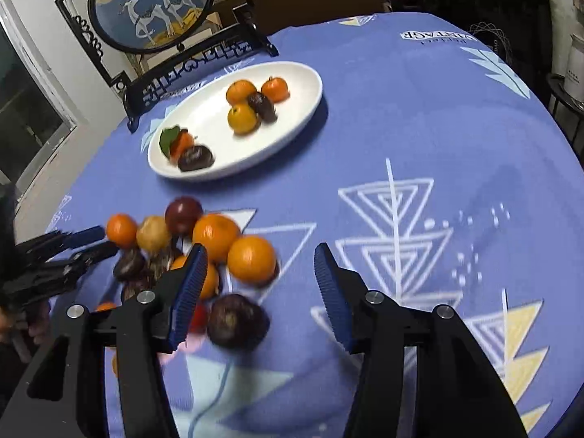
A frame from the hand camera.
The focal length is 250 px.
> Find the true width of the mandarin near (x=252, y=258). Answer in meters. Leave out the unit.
0.040
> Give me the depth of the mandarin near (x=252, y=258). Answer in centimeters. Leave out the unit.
17.1
